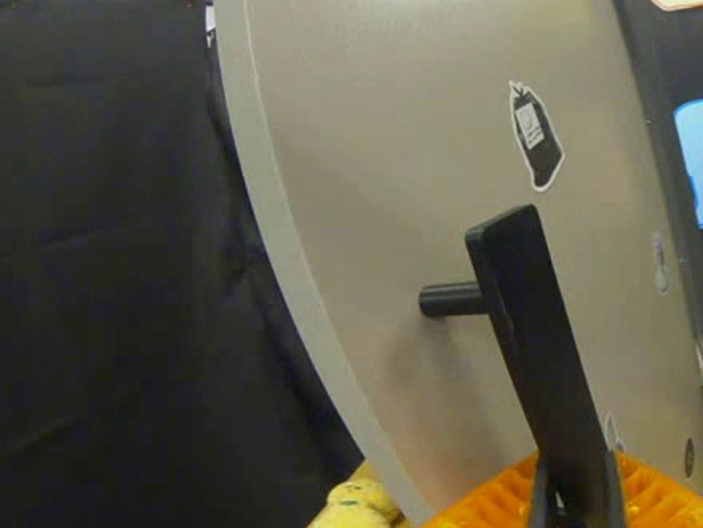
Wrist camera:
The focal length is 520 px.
farther from camera: the spot at x=251, y=308 or the small yellow soft toy at pixel x=357, y=520? The spot at x=251, y=308
farther from camera: the spot at x=363, y=418 or the spot at x=213, y=381? The spot at x=213, y=381
Depth to the spot at x=213, y=335, please. A rough figure will do. Say it as you would aloud. One thousand ninety-seven millimetres
Let me know whether the spot at x=302, y=412 is farther from the camera than 500 millimetres. Answer yes or no. Yes
I'm wondering how far the small yellow soft toy at pixel x=357, y=520 is from the spot at x=251, y=308. A rough figure will do. Say it as you would aloud. Six hundred twelve millimetres
If you stretched a string from the spot at x=160, y=135 straight to the spot at x=213, y=335, how long would it be? A rough figure will do. Say it as you would aloud. Four hundred ninety-four millimetres
How far back from the lens is the spot at x=160, y=135? A rough figure will do. Say it as you would aloud. One thousand seventy-seven millimetres
How far off is the spot at x=302, y=412 from the spot at x=363, y=418? A rough figure will do. Say it as you would aloud. One thousand one hundred twenty millimetres
